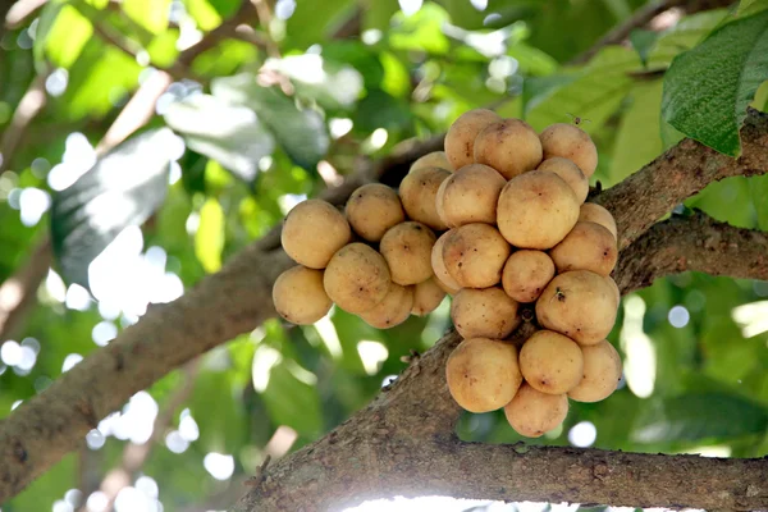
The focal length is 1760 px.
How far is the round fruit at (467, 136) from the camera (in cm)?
84.2
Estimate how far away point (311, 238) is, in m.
0.85
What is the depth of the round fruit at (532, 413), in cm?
78.0
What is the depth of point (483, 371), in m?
0.77
